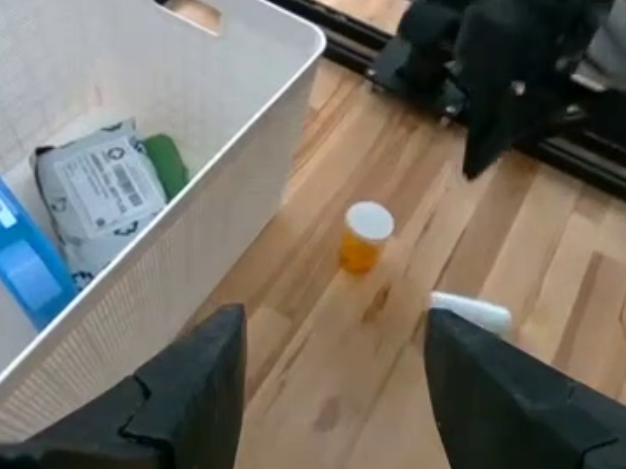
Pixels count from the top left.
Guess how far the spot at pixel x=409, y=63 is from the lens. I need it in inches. About 27.8 inches.
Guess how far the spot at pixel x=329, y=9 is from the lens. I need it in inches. About 31.2 inches.
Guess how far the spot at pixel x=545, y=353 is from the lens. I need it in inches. About 21.9 inches.
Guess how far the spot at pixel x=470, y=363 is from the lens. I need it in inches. About 3.4 inches.
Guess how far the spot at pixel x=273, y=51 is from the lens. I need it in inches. About 18.4 inches.
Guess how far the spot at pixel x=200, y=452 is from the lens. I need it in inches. About 2.9 inches.
